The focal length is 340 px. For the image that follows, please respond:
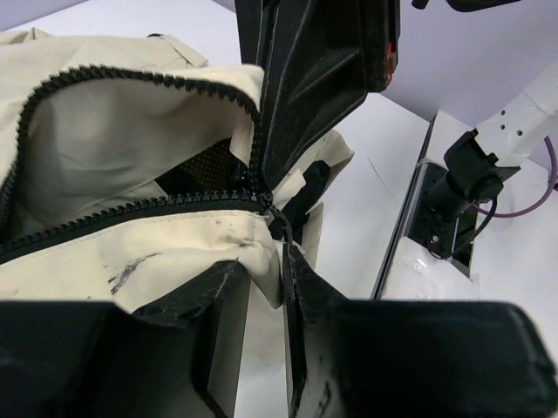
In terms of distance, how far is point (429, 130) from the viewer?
2.400ft

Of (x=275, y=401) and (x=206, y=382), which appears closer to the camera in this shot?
(x=206, y=382)

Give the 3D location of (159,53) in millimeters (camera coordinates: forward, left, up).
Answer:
(585, 206, 273)

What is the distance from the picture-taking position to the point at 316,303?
0.266ft

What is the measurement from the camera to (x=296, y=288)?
0.09 meters

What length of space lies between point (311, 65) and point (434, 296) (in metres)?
0.43

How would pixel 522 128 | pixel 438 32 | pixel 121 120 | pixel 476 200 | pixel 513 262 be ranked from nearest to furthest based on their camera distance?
1. pixel 121 120
2. pixel 522 128
3. pixel 476 200
4. pixel 513 262
5. pixel 438 32

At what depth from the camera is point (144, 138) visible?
140mm

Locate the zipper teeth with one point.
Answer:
[129, 209]

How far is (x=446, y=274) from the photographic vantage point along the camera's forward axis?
0.51 metres

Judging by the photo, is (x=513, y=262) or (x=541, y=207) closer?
(x=513, y=262)

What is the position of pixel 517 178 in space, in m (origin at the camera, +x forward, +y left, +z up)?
(0.705, -0.496, 0.071)

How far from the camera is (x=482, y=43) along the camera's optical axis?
64.1 centimetres

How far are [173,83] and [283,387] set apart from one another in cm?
34.3

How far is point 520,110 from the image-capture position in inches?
16.23

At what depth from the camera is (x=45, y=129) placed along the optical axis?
0.13 metres

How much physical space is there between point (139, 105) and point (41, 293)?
0.08 metres

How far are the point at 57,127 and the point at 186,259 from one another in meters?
0.07
